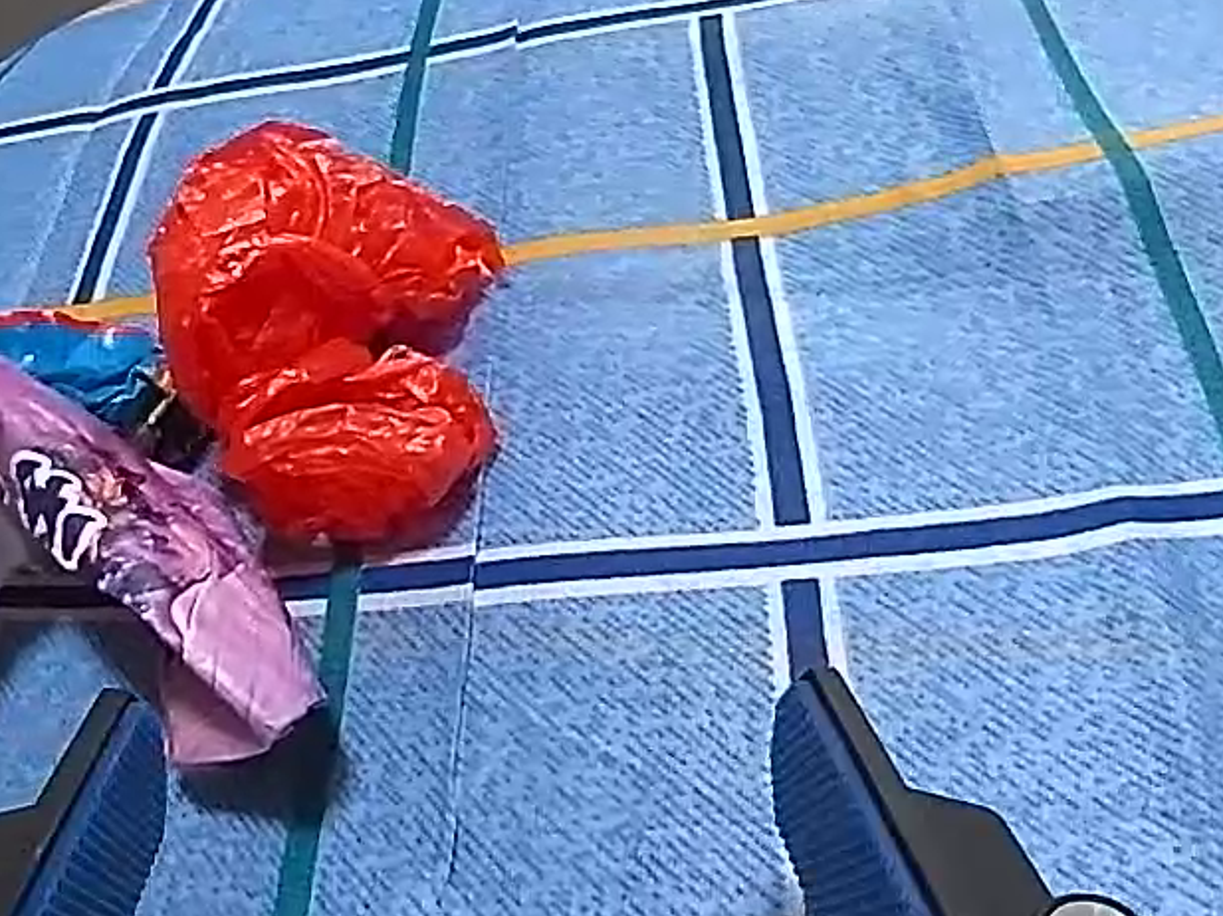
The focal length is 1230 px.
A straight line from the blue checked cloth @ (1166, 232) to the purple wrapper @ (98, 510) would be 19 cm long.
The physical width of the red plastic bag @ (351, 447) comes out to 4 cm.
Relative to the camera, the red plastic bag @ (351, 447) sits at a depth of 20 cm.
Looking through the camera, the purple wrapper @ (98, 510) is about 18 cm away.
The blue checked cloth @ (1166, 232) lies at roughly 20 cm from the camera.
